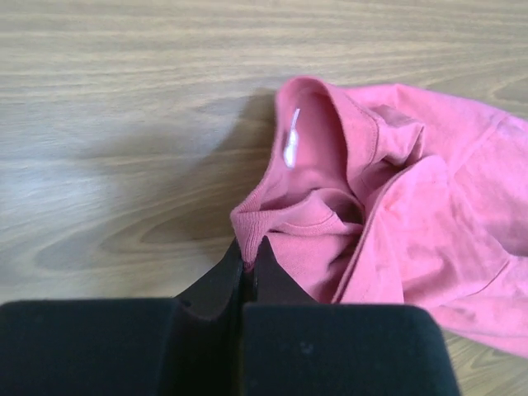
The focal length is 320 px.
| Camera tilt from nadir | 23 deg |
